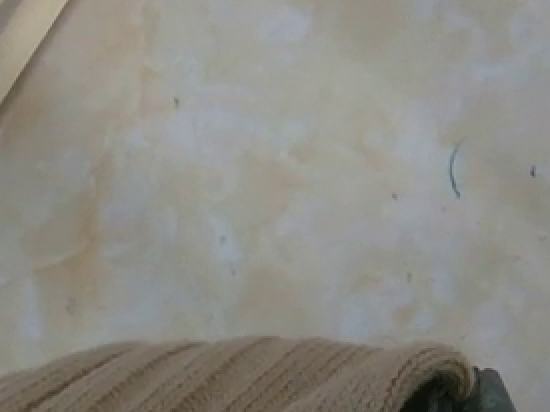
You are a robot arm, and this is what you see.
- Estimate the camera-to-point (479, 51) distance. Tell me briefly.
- 30 centimetres or so.
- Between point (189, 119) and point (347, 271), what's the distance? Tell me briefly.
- Roughly 8 centimetres.
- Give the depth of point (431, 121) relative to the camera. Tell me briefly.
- 30 centimetres or so.
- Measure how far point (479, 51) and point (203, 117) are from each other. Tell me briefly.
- roughly 10 centimetres
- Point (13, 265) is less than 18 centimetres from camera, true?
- No.
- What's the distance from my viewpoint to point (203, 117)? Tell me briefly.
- About 34 centimetres.
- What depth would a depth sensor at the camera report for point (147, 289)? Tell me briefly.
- The depth is 34 centimetres.
